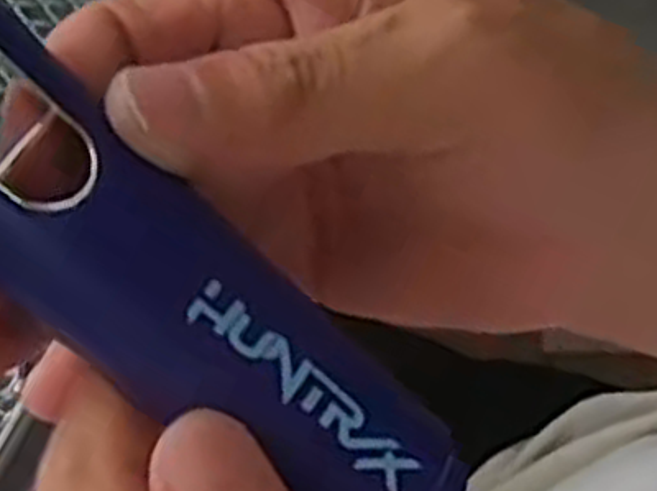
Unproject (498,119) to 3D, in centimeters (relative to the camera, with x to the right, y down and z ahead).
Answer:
(3.0, -2.3, 20.8)

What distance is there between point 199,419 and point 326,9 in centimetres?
8.5

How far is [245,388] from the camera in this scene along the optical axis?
0.621ft

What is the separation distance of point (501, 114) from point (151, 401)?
7.9 cm

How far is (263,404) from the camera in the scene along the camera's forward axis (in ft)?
0.62

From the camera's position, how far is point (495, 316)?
25.8 cm

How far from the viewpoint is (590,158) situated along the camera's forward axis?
0.728 feet

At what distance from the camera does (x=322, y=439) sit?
191 mm

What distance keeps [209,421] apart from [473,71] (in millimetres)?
76

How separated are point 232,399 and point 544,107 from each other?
76 millimetres

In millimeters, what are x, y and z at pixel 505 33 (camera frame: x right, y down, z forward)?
(31, -38, 209)

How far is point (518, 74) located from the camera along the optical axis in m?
0.20

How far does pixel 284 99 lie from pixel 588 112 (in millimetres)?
59

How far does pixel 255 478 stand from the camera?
0.599ft

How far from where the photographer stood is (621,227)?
24.2 centimetres

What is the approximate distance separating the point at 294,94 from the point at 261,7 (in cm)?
3.4

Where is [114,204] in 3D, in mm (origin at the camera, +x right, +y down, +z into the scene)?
(-35, -7, 184)

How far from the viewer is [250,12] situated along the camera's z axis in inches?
8.62
